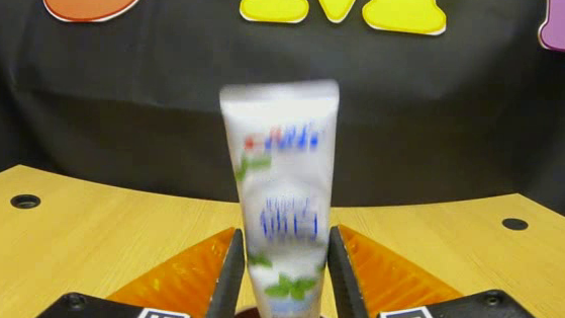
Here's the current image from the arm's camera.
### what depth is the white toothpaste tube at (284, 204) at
11.0 centimeters

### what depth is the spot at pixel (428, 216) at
51.9 centimeters

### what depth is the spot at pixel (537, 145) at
51.9 centimeters

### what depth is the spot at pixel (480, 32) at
44.5 centimeters

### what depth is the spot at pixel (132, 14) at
45.1 centimeters

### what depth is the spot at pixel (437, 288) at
9.0 centimeters

